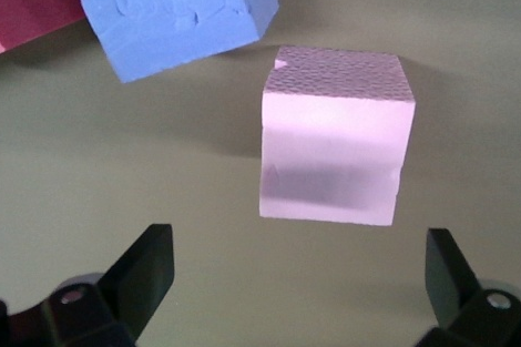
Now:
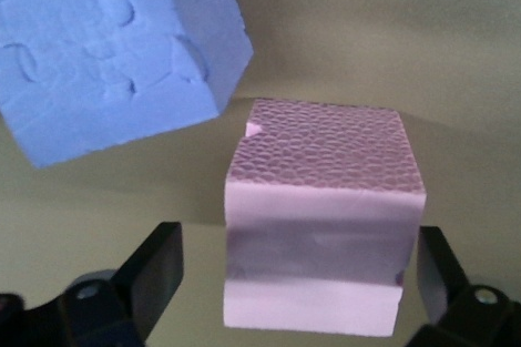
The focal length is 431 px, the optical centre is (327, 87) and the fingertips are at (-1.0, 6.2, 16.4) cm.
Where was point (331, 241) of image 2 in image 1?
[343, 141]
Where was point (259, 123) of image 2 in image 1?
[285, 60]
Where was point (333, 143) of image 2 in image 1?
[344, 73]
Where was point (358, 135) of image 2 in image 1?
[364, 69]
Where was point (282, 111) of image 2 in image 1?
[302, 53]
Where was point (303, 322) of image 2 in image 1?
[321, 212]
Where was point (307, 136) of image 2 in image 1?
[323, 68]
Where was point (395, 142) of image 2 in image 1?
[393, 73]
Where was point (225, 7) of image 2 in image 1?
out of view
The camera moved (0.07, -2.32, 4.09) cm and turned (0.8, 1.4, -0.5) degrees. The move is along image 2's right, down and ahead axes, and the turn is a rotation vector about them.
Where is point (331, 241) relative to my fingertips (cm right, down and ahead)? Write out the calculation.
In image 1: (343, 141)
Lens distortion: small
Corrected for the turn = (343, 141) rotated by (-0.8, -1.4, 0.5) degrees = (332, 147)
Parallax in y = 147 - 241 = -94 px
Pixels from centre = 147 - 87 = 60 px
Depth = (focal length * move down - pixels from centre * move ahead) / parallax = (431 * (-2.32) - 60 * 4.09) / (-94) = (-999.92 - 245.4) / (-94) = -1245.32 / (-94) = 13.2 cm
Right of the camera = (x - centre x) * depth / focal length = (331 - 327) * 13.2 / 431 = 0.1 cm
Down from the camera = (y - centre y) * depth / focal length = (241 - 87) * 13.2 / 431 = 4.7 cm
Offset = (right, down, depth) - fingertips = (0.1, 4.7, 13.2) - (-1.0, 6.2, 16.4) = (1.1, -1.5, -3.2) cm
Would the fingertips close on that exact spot? maybe
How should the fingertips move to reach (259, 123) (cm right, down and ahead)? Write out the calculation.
In image 1: (285, 60)
Lens distortion: small
Corrected for the turn = (285, 60) rotated by (-0.8, -1.4, 0.5) degrees = (275, 66)
Parallax in y = 66 - 123 = -57 px
Pixels from centre = 66 - 87 = -21 px
Depth = (focal length * move down - pixels from centre * move ahead) / parallax = (431 * (-2.32) - (-21) * 4.09) / (-57) = (-999.92 - (-85.89)) / (-57) = -914.03 / (-57) = 16.0 cm
Right of the camera = (x - centre x) * depth / focal length = (259 - 327) * 16.0 / 431 = -2.5 cm
Down from the camera = (y - centre y) * depth / focal length = (123 - 87) * 16.0 / 431 = 1.3 cm
Offset = (right, down, depth) - fingertips = (-2.5, 1.3, 16.0) - (-1.0, 6.2, 16.4) = (-1.5, -4.9, -0.4) cm
Would the fingertips close on that exact spot? no
